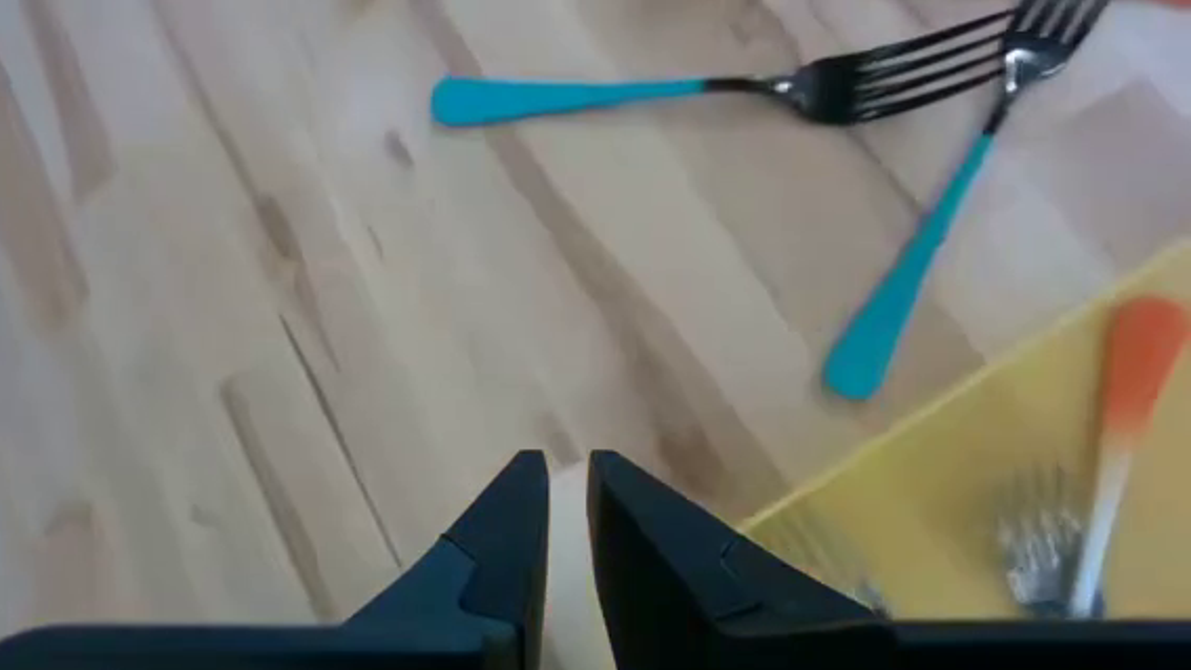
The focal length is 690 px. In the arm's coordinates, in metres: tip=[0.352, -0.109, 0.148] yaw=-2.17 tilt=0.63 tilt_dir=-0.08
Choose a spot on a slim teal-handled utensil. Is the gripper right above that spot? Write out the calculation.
Slim teal-handled utensil: pixel (866, 345)
Where the gripper would land: (686, 493)
Offset right in the picture ~ 0.062 m
Offset up in the picture ~ 0.050 m
Picture right, in the arm's axes = (cos(yaw), sin(yaw)) = (cos(-2.17), sin(-2.17)) = (-0.564, -0.826)
Picture up, in the arm's axes = (-sin(yaw), cos(yaw)) = (0.826, -0.564)
Move = offset right * picture right + offset up * picture up = 0.062 * (-0.564, -0.826) + 0.050 * (0.826, -0.564) = (0.006, -0.079) m
Goal = tip + move = (0.352, -0.109) + (0.006, -0.079) = (0.358, -0.188) m
Distance to move = sqrt(0.006**2 + (-0.079)**2) = 0.079 m
Lined up (within 0.02 m)? 0.079 >= 0.02, so no
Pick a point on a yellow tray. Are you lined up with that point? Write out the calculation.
Yellow tray: pixel (904, 503)
Where the gripper would land: (686, 493)
Offset right in the picture ~ 0.070 m
Offset up in the picture ~ -0.003 m
Picture right, in the arm's axes = (cos(yaw), sin(yaw)) = (cos(-2.17), sin(-2.17)) = (-0.564, -0.826)
Picture up, in the arm's axes = (-sin(yaw), cos(yaw)) = (0.826, -0.564)
Move = offset right * picture right + offset up * picture up = 0.070 * (-0.564, -0.826) + (-0.003) * (0.826, -0.564) = (-0.042, -0.056) m
Goal = tip + move = (0.352, -0.109) + (-0.042, -0.056) = (0.310, -0.165) m
Distance to move = sqrt((-0.042)**2 + (-0.056)**2) = 0.070 m
Lined up (within 0.02 m)? 0.070 >= 0.02, so no
